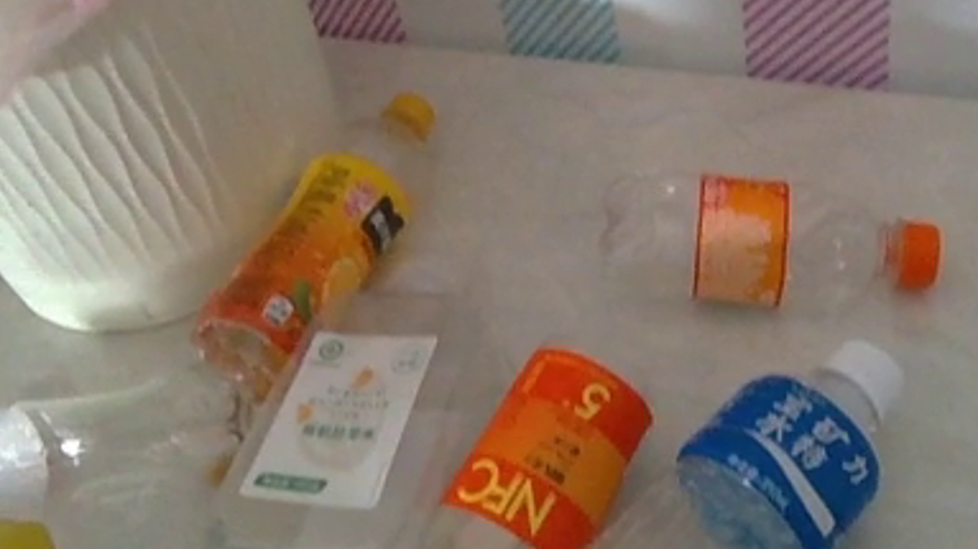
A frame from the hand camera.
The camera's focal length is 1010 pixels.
Input: If the image were rotated 180 degrees, which side of the blue-label bottle seen at (774, 468) would the orange-label bottle seen at (552, 463) be on, right or left?
[1] left
[2] right
Output: [2]
Input: From the camera's view, is the claim 'the orange-label bottle seen at (552, 463) is not right of the blue-label bottle seen at (774, 468)' mistaken?
[1] no
[2] yes
Output: [1]
